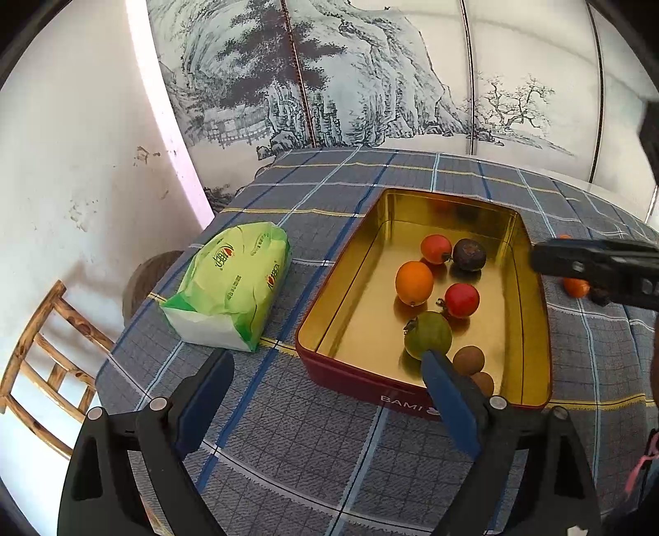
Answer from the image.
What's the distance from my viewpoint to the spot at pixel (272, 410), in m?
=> 0.176 meters
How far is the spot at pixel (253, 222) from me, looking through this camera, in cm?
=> 39.2 centimeters
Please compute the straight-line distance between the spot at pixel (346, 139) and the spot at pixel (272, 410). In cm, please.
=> 74.3 centimeters
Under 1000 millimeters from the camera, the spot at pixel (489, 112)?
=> yes
